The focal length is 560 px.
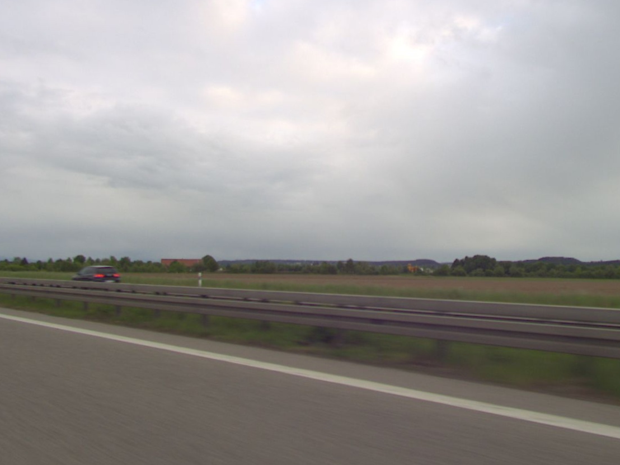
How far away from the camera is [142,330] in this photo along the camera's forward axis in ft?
41.0

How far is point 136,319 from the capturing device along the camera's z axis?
1389 centimetres

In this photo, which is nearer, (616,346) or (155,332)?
(616,346)

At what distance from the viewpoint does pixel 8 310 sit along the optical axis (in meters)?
18.7

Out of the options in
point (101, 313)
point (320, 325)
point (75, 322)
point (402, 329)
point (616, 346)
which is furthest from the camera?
point (101, 313)

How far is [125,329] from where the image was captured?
12.9 metres

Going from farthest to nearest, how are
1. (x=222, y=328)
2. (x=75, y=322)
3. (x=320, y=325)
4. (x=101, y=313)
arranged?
(x=101, y=313), (x=75, y=322), (x=222, y=328), (x=320, y=325)

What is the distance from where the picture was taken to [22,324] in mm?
14335

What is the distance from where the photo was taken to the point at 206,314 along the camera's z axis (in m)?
11.4

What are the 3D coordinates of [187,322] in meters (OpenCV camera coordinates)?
(-2.61, 1.88, 12.29)

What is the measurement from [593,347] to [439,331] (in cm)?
204

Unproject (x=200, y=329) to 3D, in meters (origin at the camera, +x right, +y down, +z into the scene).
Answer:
(-2.16, 1.89, 11.39)

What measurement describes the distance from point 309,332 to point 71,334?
496 cm

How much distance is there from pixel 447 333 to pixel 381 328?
1.07 m

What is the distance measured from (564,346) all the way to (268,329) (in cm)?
635

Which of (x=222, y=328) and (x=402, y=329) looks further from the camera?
(x=222, y=328)

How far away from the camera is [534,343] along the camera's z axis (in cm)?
639

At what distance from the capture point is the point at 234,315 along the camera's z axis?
35.2 feet

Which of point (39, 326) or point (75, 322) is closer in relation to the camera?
point (39, 326)

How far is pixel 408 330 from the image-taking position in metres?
7.71

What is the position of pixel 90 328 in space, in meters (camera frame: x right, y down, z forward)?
(-4.96, 2.12, 13.16)

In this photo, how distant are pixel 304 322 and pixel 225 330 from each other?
299 centimetres

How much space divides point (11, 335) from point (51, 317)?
3.65 m
